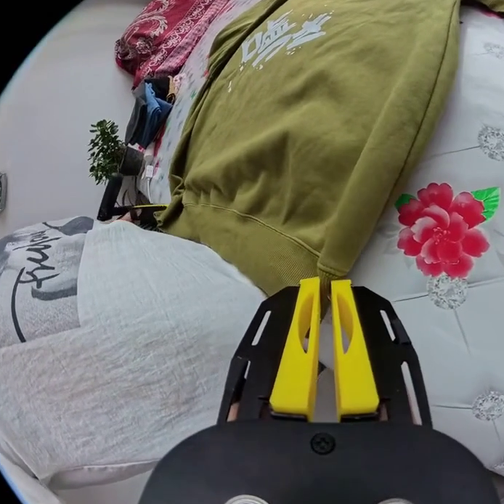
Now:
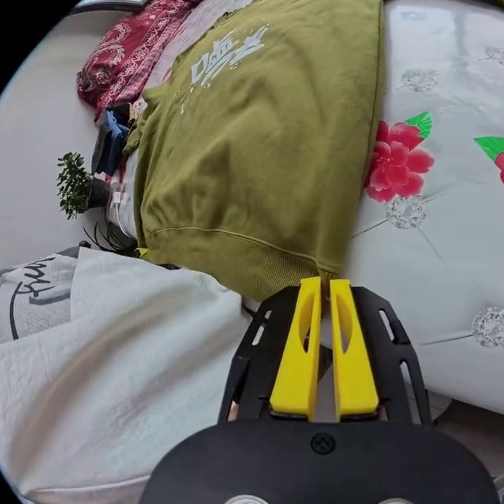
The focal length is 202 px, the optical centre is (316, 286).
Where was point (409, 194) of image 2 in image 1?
[455, 275]
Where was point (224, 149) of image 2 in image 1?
moved
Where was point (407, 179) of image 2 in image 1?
[457, 258]
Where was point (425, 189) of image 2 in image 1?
[472, 273]
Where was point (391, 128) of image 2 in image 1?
[455, 196]
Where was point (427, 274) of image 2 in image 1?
[449, 352]
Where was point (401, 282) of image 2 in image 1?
[425, 353]
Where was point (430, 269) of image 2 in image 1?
[453, 349]
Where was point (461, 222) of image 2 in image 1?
[494, 315]
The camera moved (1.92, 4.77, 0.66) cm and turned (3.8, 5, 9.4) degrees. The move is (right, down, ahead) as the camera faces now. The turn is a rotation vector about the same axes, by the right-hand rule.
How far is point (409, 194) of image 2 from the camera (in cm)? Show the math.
In image 1: (455, 275)
Lens distortion: too large to triangulate
Estimated depth ~ 12.0 cm
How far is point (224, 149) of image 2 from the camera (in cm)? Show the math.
In image 1: it moved, so can't triangulate
Estimated depth ~ 16.5 cm
